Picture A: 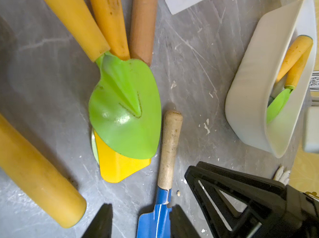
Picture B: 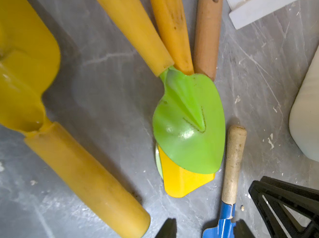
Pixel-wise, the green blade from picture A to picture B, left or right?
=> Right.
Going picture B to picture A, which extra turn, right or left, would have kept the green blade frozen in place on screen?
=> Left.
